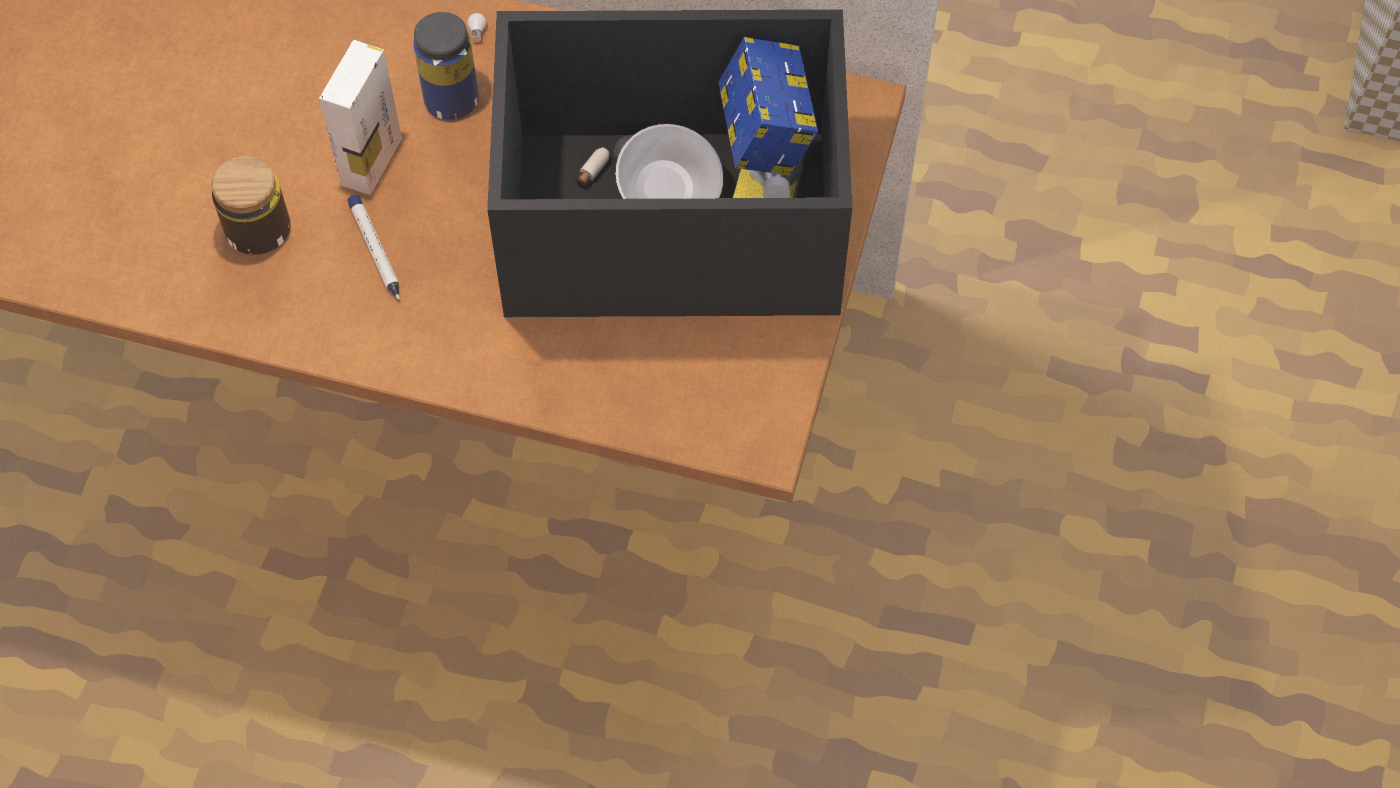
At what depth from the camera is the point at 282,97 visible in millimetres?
2617

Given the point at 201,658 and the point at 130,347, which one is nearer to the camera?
the point at 201,658

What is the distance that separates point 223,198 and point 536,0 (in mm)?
620

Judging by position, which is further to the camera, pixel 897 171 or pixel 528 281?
pixel 897 171

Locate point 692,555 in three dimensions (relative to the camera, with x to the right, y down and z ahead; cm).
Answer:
(-1.1, 22.7, 307.7)

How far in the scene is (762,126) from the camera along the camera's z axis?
234.2 cm

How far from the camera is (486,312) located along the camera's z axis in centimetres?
247.5

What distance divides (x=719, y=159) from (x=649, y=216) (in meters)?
0.249

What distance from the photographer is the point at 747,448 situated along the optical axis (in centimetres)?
239.4

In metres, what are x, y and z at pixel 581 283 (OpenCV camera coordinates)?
(-0.130, -0.122, 2.409)

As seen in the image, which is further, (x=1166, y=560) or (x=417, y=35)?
(x=1166, y=560)

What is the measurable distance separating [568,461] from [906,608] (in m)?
0.527

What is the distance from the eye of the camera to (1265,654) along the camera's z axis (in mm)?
3007

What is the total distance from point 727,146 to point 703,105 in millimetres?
67

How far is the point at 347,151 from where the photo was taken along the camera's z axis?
8.144 ft

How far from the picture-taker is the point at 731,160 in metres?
2.571

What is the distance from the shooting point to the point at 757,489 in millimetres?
2386

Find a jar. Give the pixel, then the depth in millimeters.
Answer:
(445,65), 2502 millimeters
